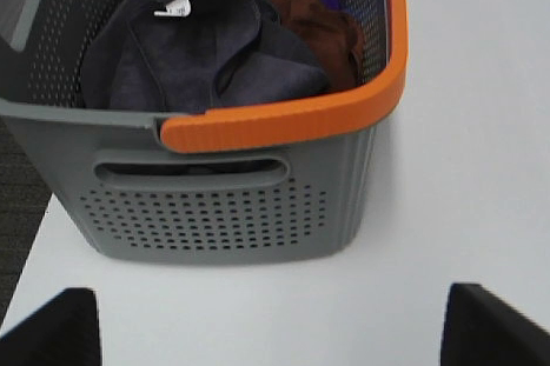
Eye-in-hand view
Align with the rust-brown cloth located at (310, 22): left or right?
My answer: right.
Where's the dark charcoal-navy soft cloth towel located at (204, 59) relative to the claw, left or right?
Looks like left.
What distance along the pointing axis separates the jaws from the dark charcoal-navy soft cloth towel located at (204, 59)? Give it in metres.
Around 0.43 m forward.
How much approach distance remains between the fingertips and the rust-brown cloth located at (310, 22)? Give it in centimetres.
44 cm more.
